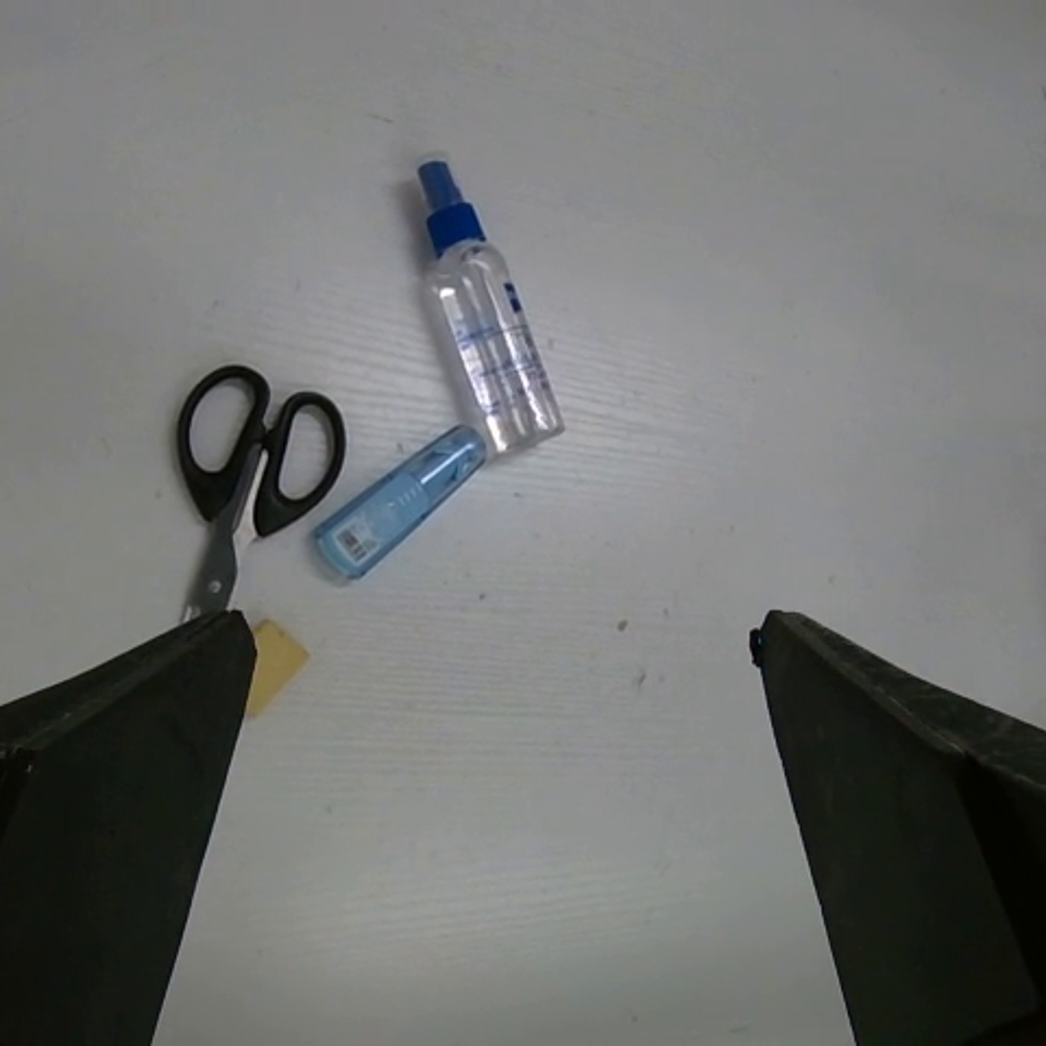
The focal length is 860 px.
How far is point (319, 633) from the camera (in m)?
0.34
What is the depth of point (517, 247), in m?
0.40
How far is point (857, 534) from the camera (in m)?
0.46
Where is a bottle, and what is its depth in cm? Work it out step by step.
Pixel: (480, 317)
Endpoints: (422, 165), (530, 446)
Apparent size = √((530 - 422)² + (446 - 165)²) = 301 px
True size ≈ 12.8 cm
Depth = focal length × true size / apparent size = 860 × 12.8 / 301 = 36.6 cm
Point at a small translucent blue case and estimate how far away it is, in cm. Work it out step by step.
Pixel: (360, 534)
Endpoints: (329, 560), (476, 434)
Apparent size = √((476 - 329)² + (560 - 434)²) = 194 px
True size ≈ 8.3 cm
Depth = focal length × true size / apparent size = 860 × 8.3 / 194 = 36.8 cm
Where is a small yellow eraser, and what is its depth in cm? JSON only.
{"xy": [282, 654], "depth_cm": 32.9}
